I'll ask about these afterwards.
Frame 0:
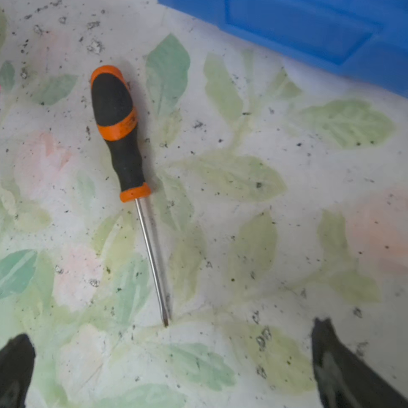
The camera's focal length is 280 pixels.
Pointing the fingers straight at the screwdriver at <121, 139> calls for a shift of 0.028 m left and 0.034 m up.
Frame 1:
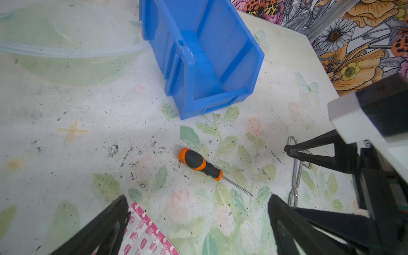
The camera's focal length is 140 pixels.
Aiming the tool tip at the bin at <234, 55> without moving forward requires 0.073 m right and 0.072 m up.
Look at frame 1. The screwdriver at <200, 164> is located 0.132 m from the end effector's fingertips.
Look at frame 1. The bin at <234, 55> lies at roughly 0.288 m from the camera.
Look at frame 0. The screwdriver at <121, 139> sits 0.169 m from the camera.
